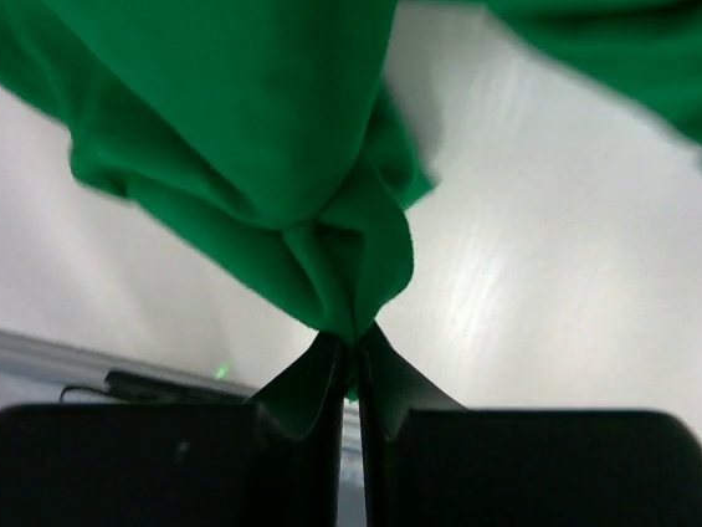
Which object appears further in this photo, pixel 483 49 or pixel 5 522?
pixel 483 49

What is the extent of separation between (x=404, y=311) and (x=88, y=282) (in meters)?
0.234

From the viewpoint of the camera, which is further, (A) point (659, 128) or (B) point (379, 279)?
(A) point (659, 128)

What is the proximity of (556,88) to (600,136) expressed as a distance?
2.7 cm

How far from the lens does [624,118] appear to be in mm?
177

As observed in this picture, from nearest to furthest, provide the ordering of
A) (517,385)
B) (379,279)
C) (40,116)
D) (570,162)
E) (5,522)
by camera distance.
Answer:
(5,522) < (379,279) < (570,162) < (40,116) < (517,385)

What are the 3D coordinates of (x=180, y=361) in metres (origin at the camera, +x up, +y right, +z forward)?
(-0.080, -0.140, 0.404)

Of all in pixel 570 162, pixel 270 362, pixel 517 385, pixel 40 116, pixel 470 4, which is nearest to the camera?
pixel 470 4

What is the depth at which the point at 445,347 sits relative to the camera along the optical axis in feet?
0.982

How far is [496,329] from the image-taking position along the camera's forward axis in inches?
10.88

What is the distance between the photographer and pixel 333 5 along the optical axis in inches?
5.29

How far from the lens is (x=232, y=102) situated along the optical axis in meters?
0.150

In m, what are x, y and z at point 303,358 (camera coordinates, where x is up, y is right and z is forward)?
(-0.020, -0.010, 0.104)

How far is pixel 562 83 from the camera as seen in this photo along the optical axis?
0.570 feet

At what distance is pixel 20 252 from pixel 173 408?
0.388 metres

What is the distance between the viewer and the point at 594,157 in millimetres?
190

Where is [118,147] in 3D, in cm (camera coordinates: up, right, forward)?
(4.5, -9.0, 18.9)

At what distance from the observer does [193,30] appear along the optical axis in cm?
14.4

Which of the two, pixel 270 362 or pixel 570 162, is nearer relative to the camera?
pixel 570 162

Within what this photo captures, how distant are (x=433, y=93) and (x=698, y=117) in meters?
0.091

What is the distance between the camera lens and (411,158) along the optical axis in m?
0.198

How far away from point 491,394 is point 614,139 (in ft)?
0.634

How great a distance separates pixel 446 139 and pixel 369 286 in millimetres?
95
